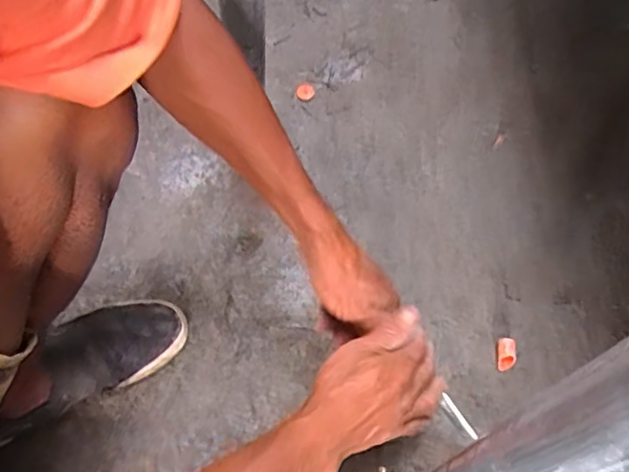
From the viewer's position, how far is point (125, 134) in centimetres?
41.6

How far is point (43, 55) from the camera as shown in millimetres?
313

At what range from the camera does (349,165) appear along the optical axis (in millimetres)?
824

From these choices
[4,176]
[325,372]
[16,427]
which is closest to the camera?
[4,176]

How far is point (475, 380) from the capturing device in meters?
0.67

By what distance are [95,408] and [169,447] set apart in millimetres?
97

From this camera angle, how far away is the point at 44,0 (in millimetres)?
296

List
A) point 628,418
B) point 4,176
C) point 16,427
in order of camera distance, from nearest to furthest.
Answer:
point 628,418
point 4,176
point 16,427

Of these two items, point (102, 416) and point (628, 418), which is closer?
point (628, 418)

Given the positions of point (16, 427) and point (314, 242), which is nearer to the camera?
point (314, 242)

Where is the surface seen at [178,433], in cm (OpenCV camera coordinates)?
(-15.0, 21.8, 63.1)

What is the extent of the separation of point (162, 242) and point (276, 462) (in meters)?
0.41

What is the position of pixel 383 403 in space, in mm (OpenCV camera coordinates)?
(57, 137, 462)

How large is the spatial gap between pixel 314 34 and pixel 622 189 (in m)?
0.55

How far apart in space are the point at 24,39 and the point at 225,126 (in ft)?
0.54

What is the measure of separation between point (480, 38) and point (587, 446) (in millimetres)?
886

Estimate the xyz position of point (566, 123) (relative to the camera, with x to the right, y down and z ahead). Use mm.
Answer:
(395, -176, 872)

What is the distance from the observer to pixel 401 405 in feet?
1.57

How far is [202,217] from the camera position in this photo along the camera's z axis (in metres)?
0.77

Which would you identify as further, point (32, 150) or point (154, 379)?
point (154, 379)

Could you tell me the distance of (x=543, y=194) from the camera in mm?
802

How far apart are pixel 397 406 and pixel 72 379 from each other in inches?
13.62

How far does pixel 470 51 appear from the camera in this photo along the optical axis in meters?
0.94
